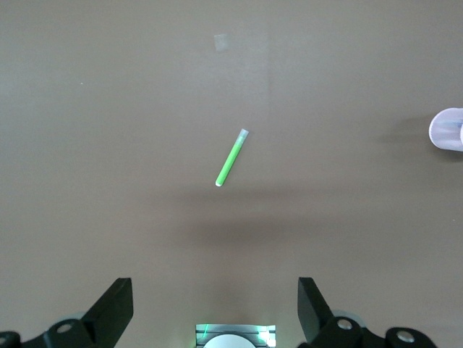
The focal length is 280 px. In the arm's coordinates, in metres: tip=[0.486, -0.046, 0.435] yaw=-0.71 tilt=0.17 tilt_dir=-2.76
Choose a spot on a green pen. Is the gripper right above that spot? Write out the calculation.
Green pen: pixel (231, 157)
Spot straight below the gripper: (244, 156)
Error right in the picture ≈ -0.028 m
Error up in the picture ≈ 0.000 m
Picture right, in the arm's axes = (cos(yaw), sin(yaw)) = (cos(-0.71), sin(-0.71)) = (0.758, -0.652)
Picture up, in the arm's axes = (-sin(yaw), cos(yaw)) = (0.652, 0.758)
Move = error right × picture right + error up × picture up = -0.028 × (0.758, -0.652) + 0.000 × (0.652, 0.758) = (-0.021, 0.018) m
Target = tip + move = (0.486, -0.046) + (-0.021, 0.018) = (0.465, -0.028) m
Distance to move = √((-0.021)² + 0.018²) = 0.028 m
Lined up (within 0.02 m)? 0.028 ≥ 0.02, so no
